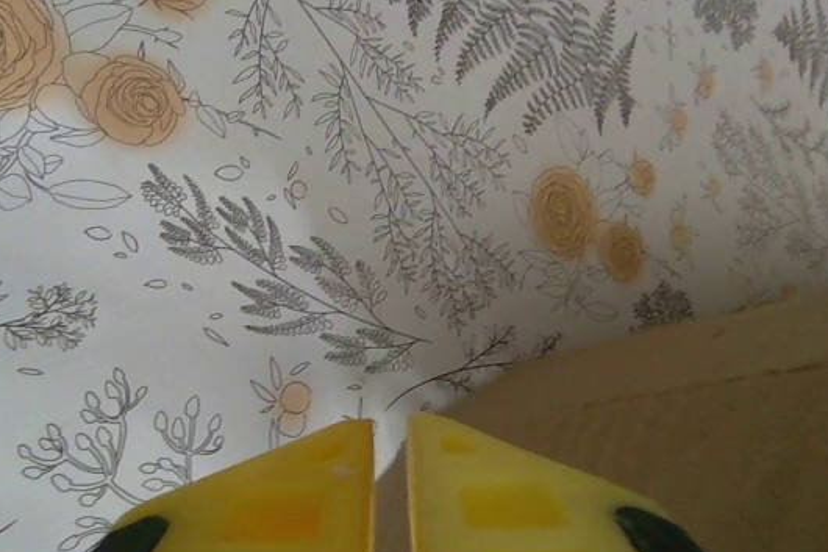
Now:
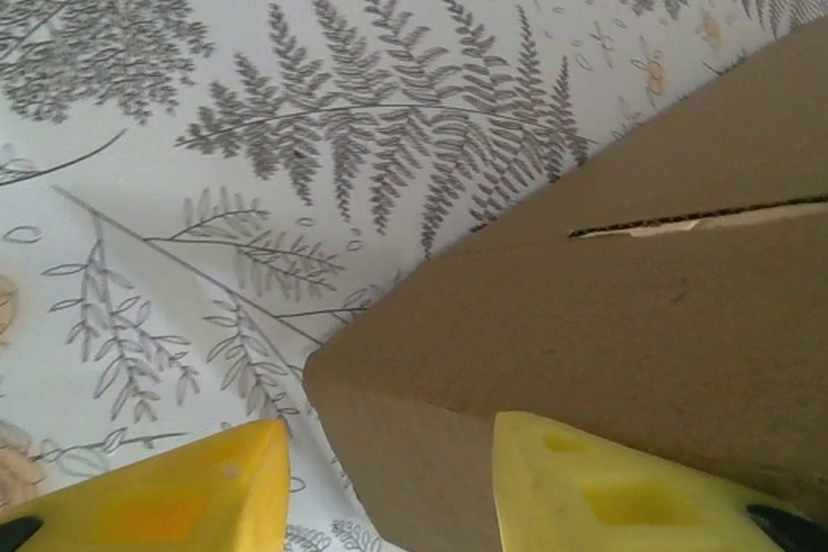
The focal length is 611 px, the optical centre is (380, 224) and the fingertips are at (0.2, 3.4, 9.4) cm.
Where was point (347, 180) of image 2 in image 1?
[446, 33]
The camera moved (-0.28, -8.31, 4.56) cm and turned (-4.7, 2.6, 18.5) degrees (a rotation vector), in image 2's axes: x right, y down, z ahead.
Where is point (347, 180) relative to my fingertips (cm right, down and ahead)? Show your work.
Same point in image 1: (446, 33)
Lens distortion: small
Without the rotation = (446, 33) rotated by (4.7, -2.6, -18.5) degrees = (346, -29)
Parallax in y = -29 − 180 = -209 px
Pixels from centre = -29 − 224 = -253 px
Depth = (focal length × move down − pixels from centre × move ahead) ÷ parallax = (611 × (-8.31) − (-253) × 4.56) ÷ (-209) = (-5077.41 − (-1153.68)) ÷ (-209) = -3923.73 ÷ (-209) = 18.8 cm
Right of the camera = (x − centre x) × depth ÷ focal length = (347 − 380) × 18.8 ÷ 611 = -1.0 cm
Down from the camera = (y − centre y) × depth ÷ focal length = (180 − 224) × 18.8 ÷ 611 = -1.4 cm
Offset = (right, down, depth) − fingertips = (-1.0, -1.4, 18.8) − (0.2, 3.4, 9.4) = (-1.2, -4.8, 9.4) cm
Between the fingers? no
